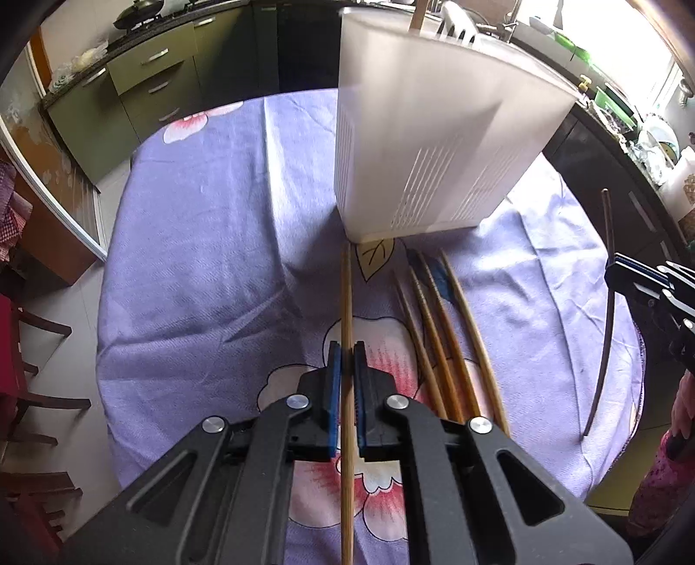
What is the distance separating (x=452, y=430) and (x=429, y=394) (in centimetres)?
10.7

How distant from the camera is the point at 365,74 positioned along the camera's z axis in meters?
0.084

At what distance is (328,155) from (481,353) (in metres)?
0.227

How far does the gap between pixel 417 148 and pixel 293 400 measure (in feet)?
0.417

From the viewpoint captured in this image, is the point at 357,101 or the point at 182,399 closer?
the point at 357,101

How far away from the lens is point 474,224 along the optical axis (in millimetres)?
221

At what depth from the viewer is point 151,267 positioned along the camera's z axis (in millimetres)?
187

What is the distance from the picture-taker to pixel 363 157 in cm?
12.6

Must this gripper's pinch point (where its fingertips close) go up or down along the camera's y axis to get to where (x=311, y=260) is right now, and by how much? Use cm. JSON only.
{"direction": "up", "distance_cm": 5.3}

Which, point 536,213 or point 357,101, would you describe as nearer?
point 357,101

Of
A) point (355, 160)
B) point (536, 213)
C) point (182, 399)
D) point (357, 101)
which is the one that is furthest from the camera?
point (536, 213)

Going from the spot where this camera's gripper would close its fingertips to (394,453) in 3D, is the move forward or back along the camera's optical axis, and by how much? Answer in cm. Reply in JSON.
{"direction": "back", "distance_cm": 6.6}

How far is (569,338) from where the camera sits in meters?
0.189

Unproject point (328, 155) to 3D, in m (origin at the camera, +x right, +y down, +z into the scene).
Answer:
(-0.017, -0.130, 0.247)

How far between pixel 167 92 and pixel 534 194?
5.718ft

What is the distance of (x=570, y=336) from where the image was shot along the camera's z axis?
0.190m

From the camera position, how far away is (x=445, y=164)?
136mm

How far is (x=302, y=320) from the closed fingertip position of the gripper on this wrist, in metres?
0.059

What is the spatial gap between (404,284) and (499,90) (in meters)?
0.148

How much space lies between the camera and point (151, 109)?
978 millimetres

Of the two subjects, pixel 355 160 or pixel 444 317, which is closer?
pixel 355 160

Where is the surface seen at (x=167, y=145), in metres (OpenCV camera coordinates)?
(-0.225, -0.177, 0.251)

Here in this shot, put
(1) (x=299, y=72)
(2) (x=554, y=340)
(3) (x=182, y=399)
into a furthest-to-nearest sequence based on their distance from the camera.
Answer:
(1) (x=299, y=72), (2) (x=554, y=340), (3) (x=182, y=399)

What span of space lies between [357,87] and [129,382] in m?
0.243

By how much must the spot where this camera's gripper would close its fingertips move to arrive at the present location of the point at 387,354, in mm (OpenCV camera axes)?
(29, 13, 46)

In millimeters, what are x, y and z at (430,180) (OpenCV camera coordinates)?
(52, -63, 148)

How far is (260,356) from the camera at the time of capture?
169 mm
